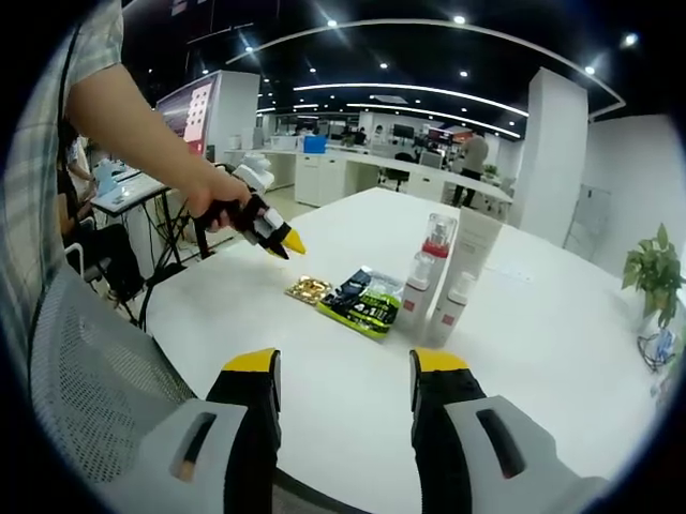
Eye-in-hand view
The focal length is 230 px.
[INFO] camera-to-point (498, 381) distance: 0.22 meters
[INFO] point (292, 108) farther than point (461, 395) by: 4.87 meters
[INFO] camera range to point (457, 88): 3.47 meters
[INFO] nearest to cam (point (342, 180)|point (455, 102)): Point (342, 180)
[INFO] point (245, 110) depth from viewpoint: 3.76 meters
[INFO] point (457, 88) to point (461, 395) straight line: 5.51 meters
